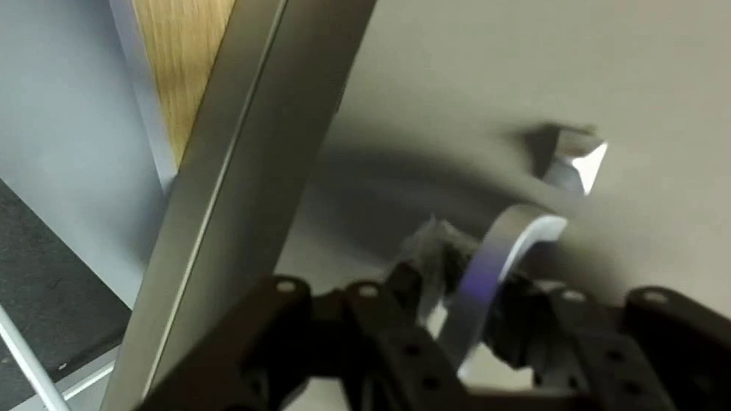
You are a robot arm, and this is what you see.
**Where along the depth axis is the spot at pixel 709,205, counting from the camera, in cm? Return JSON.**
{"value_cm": 14.7}

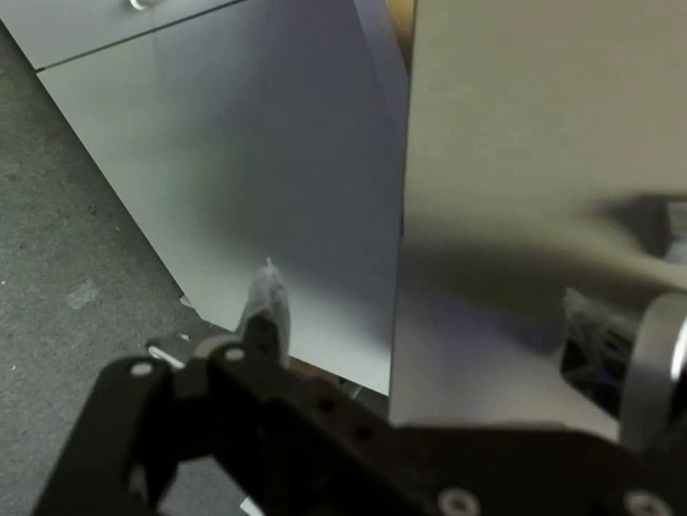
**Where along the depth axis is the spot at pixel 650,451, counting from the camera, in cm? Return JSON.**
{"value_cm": 8.3}

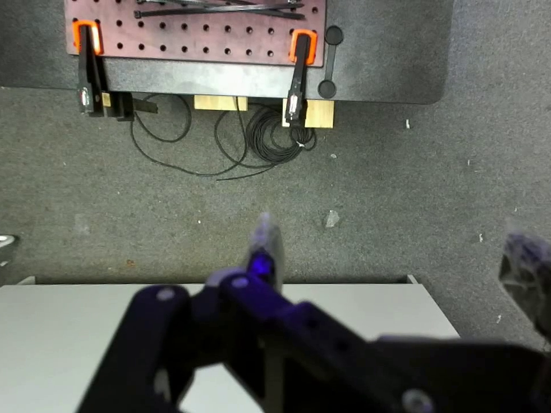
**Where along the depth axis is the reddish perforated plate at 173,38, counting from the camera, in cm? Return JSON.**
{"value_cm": 49.1}

